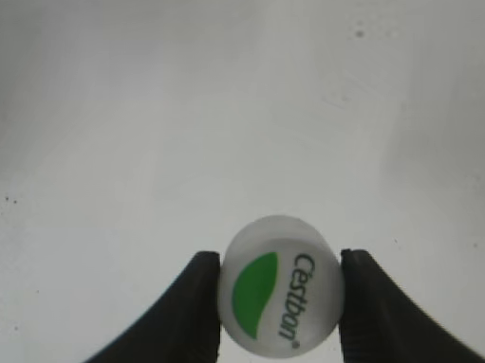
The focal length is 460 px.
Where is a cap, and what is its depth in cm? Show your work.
Pixel: (282, 300)
Opposite edges: (219, 280), (342, 294)
Size in the image = sqrt((342 - 219)**2 + (294 - 280)**2) = 124 px
Physical size ~ 2.9 cm
Distance = focal length * physical size / size in the image = 460 * 2.9 / 124 = 10.8 cm
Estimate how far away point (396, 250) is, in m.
0.165
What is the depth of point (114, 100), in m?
0.164
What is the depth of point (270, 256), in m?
0.104
